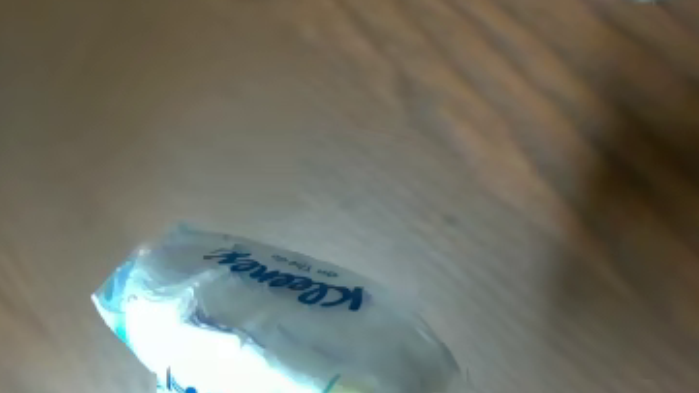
(1) Estimate the camera's range to point 233,392.
Solution: 0.077 meters.
(2) Find the distance between point 233,392 and point 124,53.
Solution: 0.224 meters.
(3) Of point 124,53 and point 184,351, which is a longer way from the camera?
Solution: Point 124,53.
(4) From where this photo was taken, how far away is point 78,186?
Solution: 0.273 meters.
